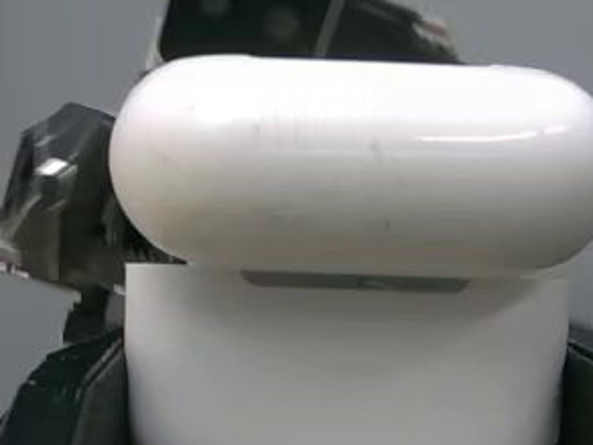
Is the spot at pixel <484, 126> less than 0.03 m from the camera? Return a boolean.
False
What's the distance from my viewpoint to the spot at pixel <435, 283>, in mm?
86 mm.
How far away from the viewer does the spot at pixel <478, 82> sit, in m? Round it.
Around 0.08 m.
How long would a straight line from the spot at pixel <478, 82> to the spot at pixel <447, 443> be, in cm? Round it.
It's about 4 cm.
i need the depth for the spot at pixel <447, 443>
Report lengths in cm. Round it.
Looks like 8 cm.
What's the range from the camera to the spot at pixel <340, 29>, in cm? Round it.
Close to 20 cm.
